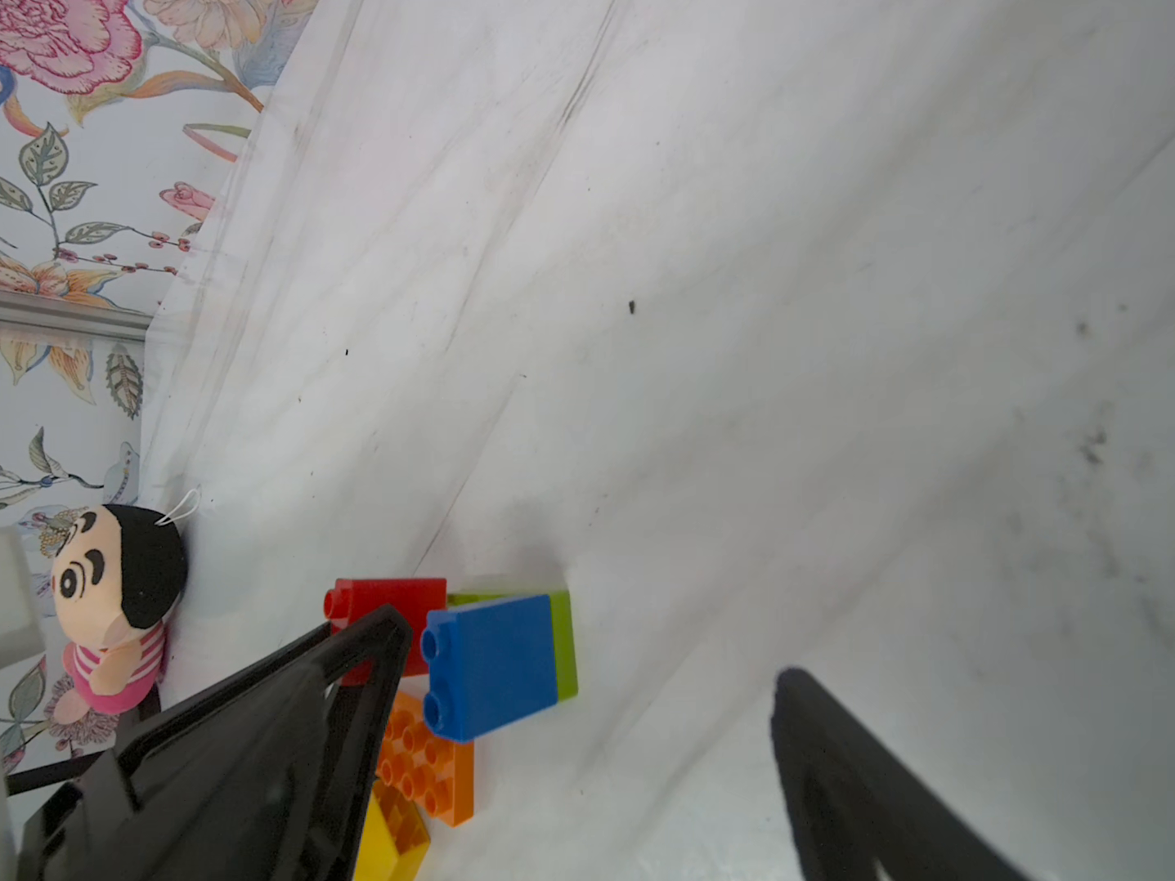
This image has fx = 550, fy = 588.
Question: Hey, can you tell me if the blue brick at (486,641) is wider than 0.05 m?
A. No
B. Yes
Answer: A

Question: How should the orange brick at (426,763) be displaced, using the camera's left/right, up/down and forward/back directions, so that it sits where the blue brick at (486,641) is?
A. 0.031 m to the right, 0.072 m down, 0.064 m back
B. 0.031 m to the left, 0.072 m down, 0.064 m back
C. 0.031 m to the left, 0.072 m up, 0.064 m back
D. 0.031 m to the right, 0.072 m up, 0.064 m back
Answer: D

